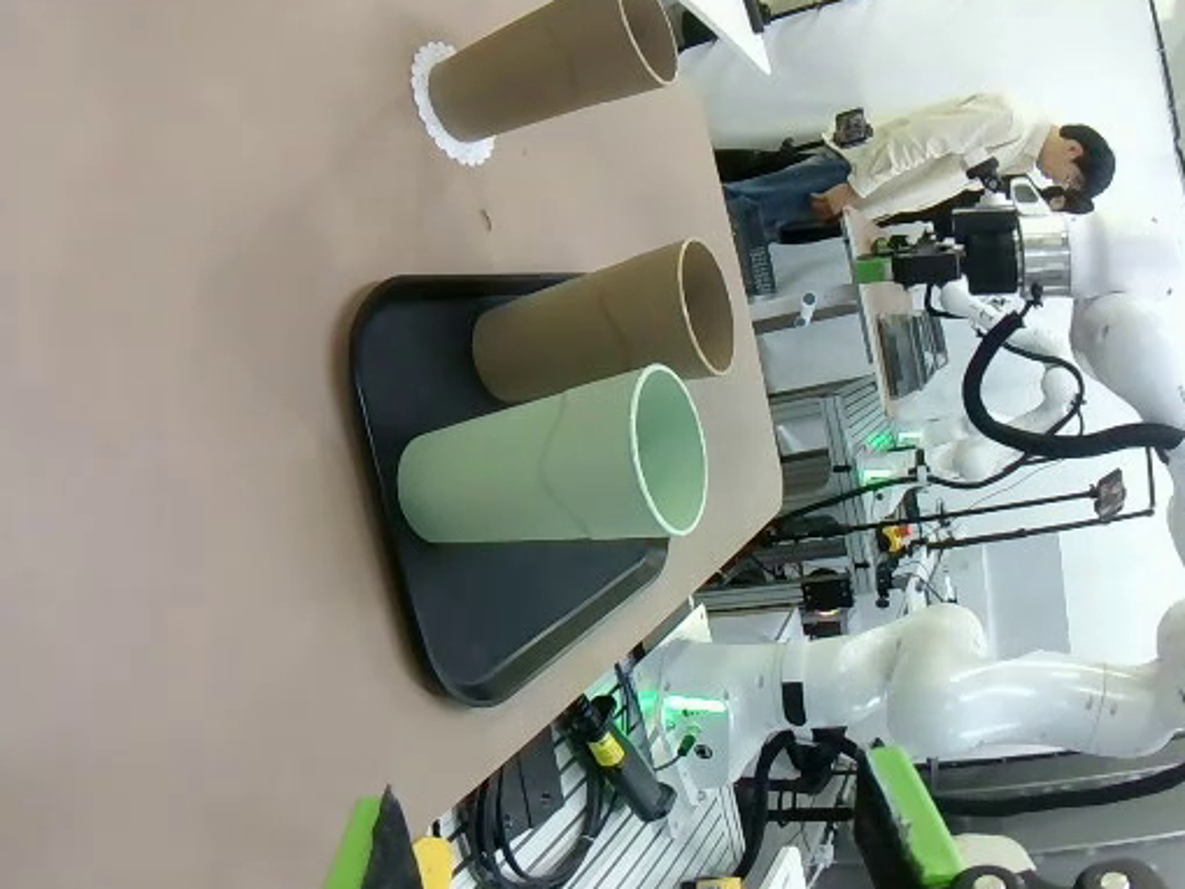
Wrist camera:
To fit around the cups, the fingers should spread 2.8in.
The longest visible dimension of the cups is 6.7in.
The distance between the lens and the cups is 15.9in.
